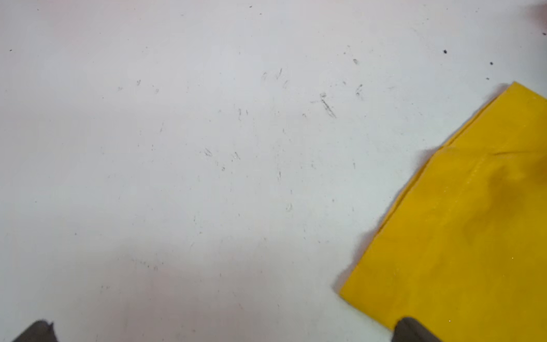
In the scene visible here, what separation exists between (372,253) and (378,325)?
0.030 metres

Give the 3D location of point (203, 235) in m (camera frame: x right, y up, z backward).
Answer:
(-0.039, -0.032, -0.185)

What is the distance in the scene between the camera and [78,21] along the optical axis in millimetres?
289

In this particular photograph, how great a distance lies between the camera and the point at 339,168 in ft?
0.704

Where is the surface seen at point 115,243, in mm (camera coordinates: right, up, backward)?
(-85, -36, -178)

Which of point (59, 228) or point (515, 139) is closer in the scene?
point (59, 228)

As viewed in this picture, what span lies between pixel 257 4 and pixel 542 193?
0.789ft

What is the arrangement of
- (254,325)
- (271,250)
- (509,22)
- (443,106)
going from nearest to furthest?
(254,325) → (271,250) → (443,106) → (509,22)

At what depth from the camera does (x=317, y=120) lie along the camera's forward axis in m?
0.234

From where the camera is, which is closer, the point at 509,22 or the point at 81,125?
the point at 81,125

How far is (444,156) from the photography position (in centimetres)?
21.4

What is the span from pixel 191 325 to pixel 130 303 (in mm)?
31

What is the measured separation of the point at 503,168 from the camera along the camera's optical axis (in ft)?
0.672

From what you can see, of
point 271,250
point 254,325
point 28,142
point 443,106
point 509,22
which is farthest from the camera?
point 509,22

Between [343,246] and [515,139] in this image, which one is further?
[515,139]

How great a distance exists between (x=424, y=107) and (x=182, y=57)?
17.9 centimetres

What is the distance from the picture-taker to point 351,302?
0.172 m

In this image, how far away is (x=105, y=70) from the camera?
25.4 centimetres

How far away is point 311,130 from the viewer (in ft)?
0.753

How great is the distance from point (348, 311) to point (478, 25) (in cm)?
24.9

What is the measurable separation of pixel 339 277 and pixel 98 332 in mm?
116

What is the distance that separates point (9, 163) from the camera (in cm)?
20.1

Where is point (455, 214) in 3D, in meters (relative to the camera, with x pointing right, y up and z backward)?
(0.090, -0.019, -0.194)
